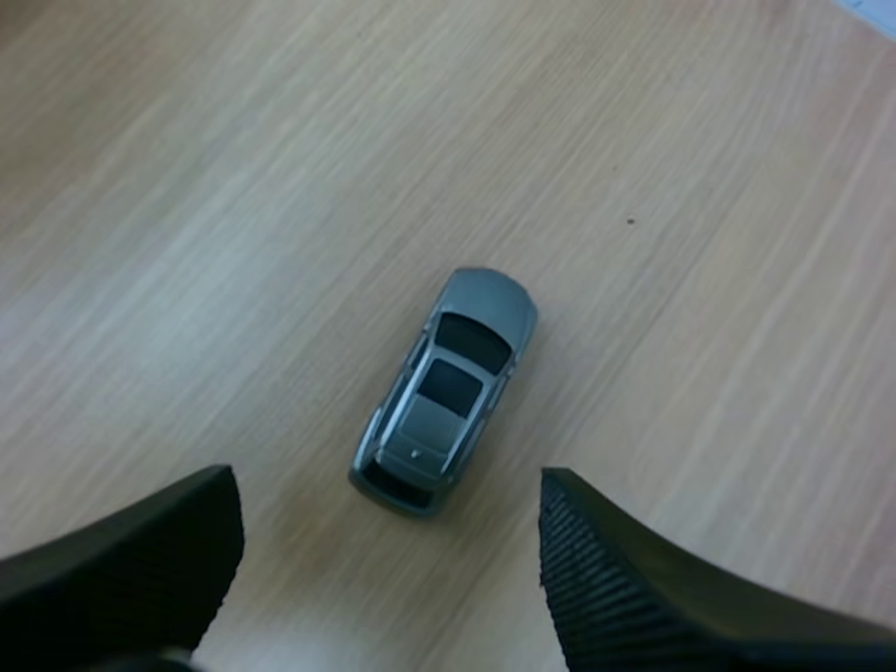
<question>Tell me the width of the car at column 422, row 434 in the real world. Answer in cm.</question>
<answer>2.4</answer>
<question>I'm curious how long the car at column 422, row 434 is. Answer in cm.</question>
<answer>6.5</answer>
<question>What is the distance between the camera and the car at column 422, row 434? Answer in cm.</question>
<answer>12.6</answer>
